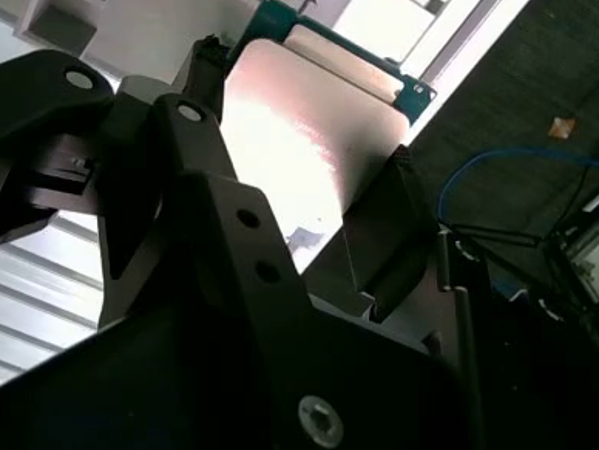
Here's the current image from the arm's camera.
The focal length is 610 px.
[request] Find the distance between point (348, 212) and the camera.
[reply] That's 165 mm.
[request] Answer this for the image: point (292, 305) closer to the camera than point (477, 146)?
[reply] Yes.
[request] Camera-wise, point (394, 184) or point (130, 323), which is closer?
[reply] Point (130, 323), I think.
